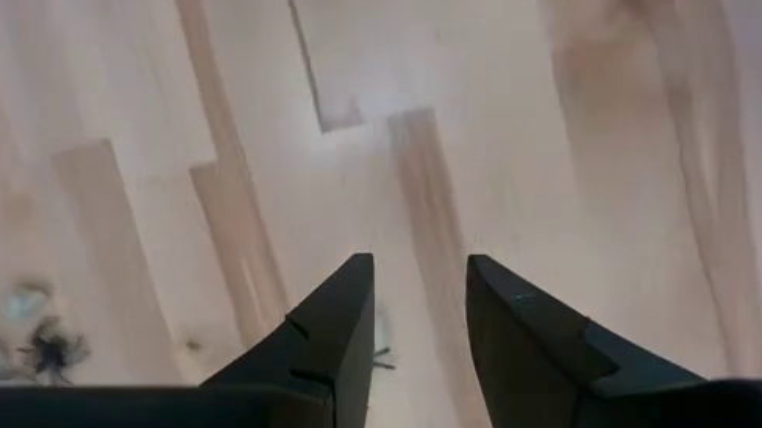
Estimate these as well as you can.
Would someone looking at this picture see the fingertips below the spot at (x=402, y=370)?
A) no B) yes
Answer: A)
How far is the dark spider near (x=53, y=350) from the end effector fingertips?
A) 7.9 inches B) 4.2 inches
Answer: A)
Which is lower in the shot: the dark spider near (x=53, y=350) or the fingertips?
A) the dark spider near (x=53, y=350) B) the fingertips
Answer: A)
